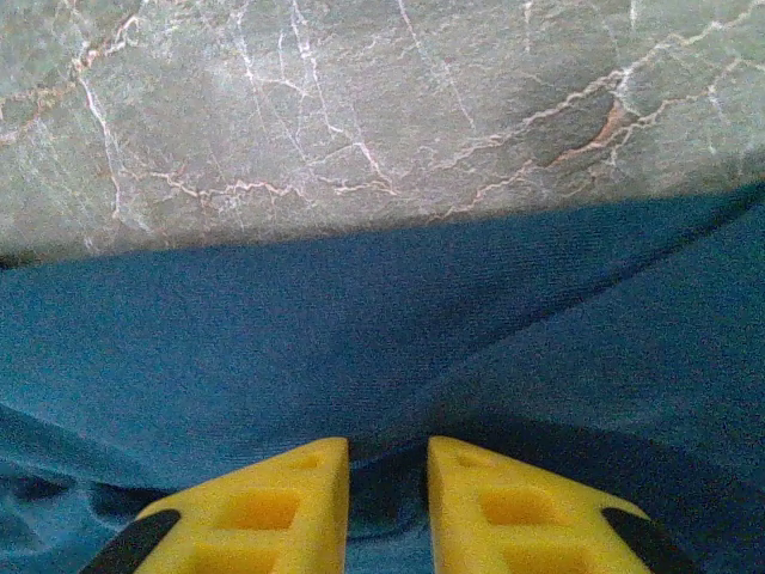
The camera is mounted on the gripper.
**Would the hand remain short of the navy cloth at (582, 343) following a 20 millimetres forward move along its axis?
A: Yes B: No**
B

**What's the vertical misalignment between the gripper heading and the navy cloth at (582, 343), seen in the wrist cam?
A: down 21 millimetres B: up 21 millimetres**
B

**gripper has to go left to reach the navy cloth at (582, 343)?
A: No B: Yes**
A

